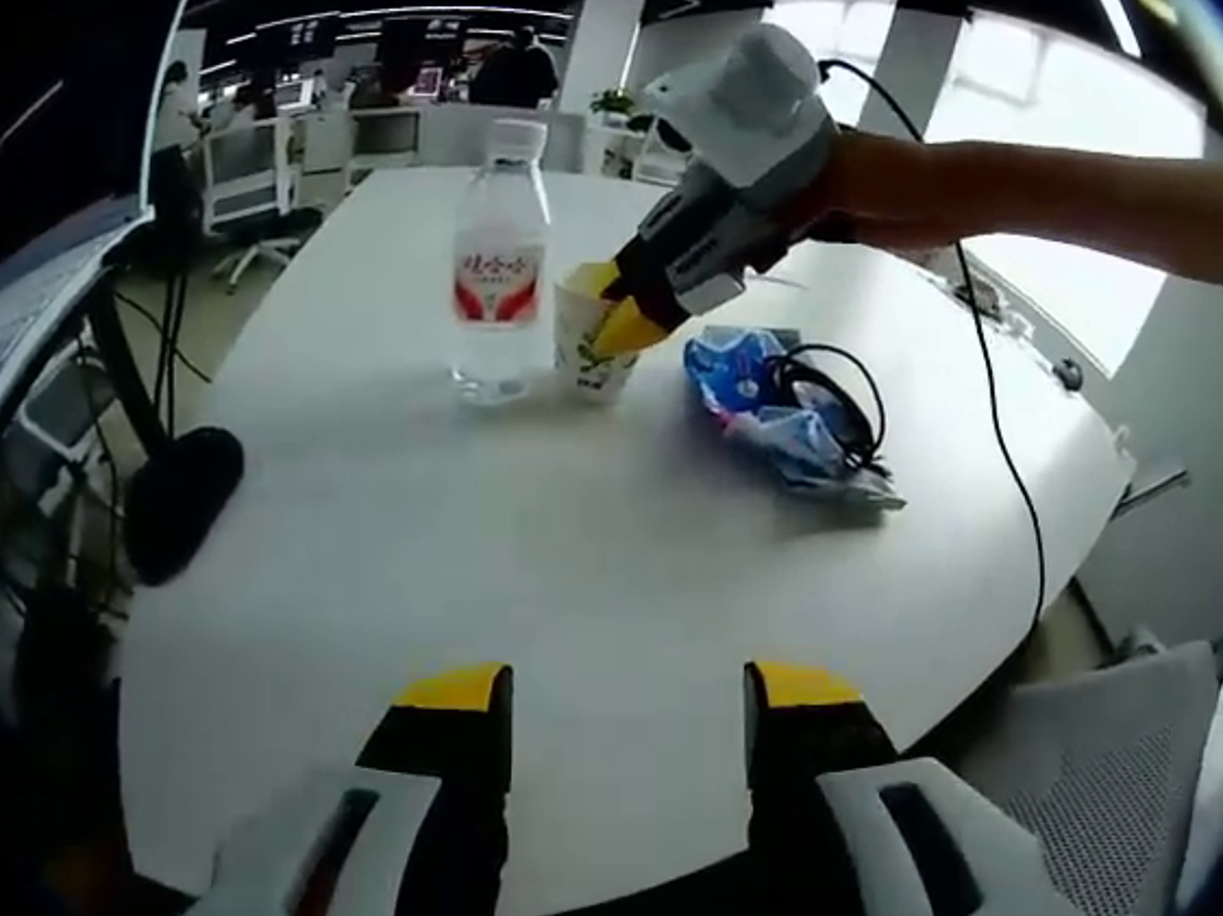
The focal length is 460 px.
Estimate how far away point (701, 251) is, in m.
0.21
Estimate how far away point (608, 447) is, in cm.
28.3
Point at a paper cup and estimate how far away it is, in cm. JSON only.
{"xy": [588, 377], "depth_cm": 29.3}
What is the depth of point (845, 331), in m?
0.55
